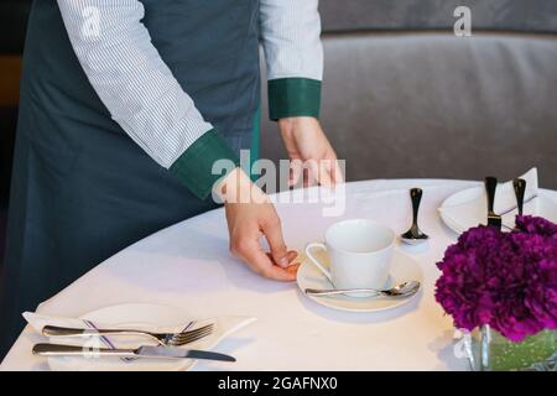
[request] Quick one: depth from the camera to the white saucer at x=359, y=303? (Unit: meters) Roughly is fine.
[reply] around 1.37 meters
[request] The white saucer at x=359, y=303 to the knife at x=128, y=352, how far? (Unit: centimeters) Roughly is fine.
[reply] around 28 centimeters
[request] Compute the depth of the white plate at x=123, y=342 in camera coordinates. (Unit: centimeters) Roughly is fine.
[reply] around 131 centimeters
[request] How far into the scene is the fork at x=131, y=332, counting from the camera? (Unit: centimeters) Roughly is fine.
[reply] around 131 centimeters
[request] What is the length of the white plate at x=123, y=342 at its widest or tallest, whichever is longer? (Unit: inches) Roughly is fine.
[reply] around 7 inches
